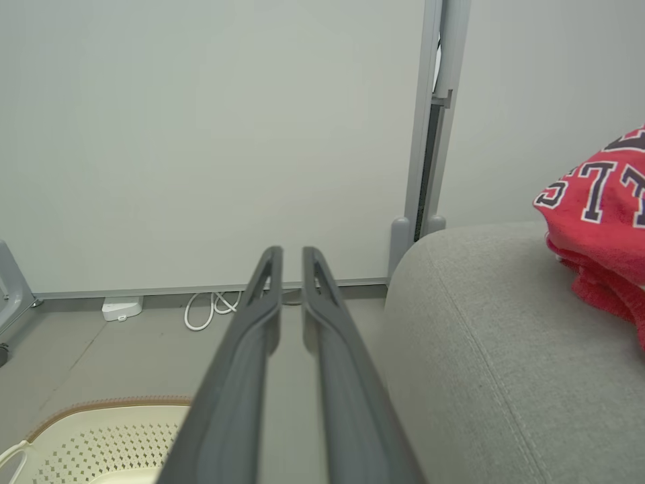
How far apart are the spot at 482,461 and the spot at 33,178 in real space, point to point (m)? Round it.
I'd say 0.88 metres.

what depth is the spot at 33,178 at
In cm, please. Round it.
About 63 centimetres.

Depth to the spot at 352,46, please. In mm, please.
Approximately 572 millimetres.

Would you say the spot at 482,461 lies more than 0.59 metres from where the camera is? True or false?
false

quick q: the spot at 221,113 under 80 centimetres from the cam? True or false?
true

